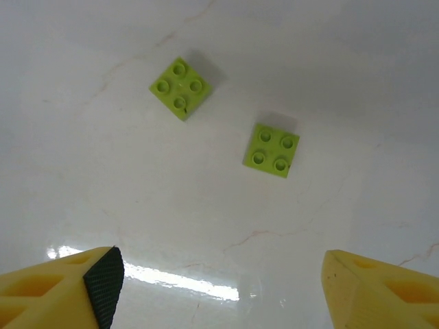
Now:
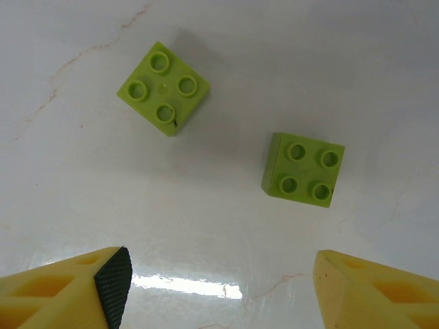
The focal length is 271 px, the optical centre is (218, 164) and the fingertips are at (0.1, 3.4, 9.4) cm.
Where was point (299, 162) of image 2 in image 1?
[266, 143]
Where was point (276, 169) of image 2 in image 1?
[250, 147]
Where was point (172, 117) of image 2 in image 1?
[184, 106]
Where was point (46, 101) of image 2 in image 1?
[99, 91]
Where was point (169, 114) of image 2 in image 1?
[182, 104]
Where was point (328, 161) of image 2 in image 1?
[286, 144]
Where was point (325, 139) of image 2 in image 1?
[286, 129]
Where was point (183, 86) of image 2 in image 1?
[193, 86]
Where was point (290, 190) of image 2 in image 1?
[258, 162]
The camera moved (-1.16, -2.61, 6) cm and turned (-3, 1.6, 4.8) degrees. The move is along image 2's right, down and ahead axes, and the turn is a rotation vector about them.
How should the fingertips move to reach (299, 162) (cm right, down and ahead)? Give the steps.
Match in image 1: (266, 143)
Lens distortion: small
Without the rotation = (266, 143) rotated by (3, -1.6, -4.8) degrees = (256, 125)
Parallax in x = 256 − 299 = -43 px
Pixels from centre = 256 − 218 = 38 px
Depth = (focal length × move right − pixels from centre × move ahead) / parallax = (271 × (-1.16) − 38 × 6) / (-43) = (-314.36 − 228) / (-43) = -542.36 / (-43) = 12.6 cm
Right of the camera = (x − centre x) × depth / focal length = (299 − 218) × 12.6 / 271 = 3.8 cm
Down from the camera = (y − centre y) × depth / focal length = (162 − 164) × 12.6 / 271 = -0.1 cm
From the fingertips = (right, down, depth) − fingertips = (3.8, -0.1, 12.6) − (0.1, 3.4, 9.4) = (3.7, -3.5, 3.2) cm
Would closing now pinch that exact spot? no
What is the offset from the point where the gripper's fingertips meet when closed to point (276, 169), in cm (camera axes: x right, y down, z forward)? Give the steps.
Match in image 1: (250, 147)
Lens distortion: small
Without the rotation = (250, 147) rotated by (3, -1.6, -4.8) degrees = (240, 130)
Parallax in y = 130 − 169 = -39 px
Pixels from centre = 130 − 164 = -34 px
Depth = (focal length × move down − pixels from centre × move ahead) / parallax = (271 × (-2.61) − (-34) × 6) / (-39) = (-707.31 − (-204)) / (-39) = -503.31 / (-39) = 12.9 cm
Right of the camera = (x − centre x) × depth / focal length = (276 − 218) × 12.9 / 271 = 2.8 cm
Down from the camera = (y − centre y) × depth / focal length = (169 − 164) × 12.9 / 271 = 0.2 cm
From the fingertips = (right, down, depth) − fingertips = (2.8, 0.2, 12.9) − (0.1, 3.4, 9.4) = (2.7, -3.2, 3.5) cm
Would closing now pinch that exact spot? no
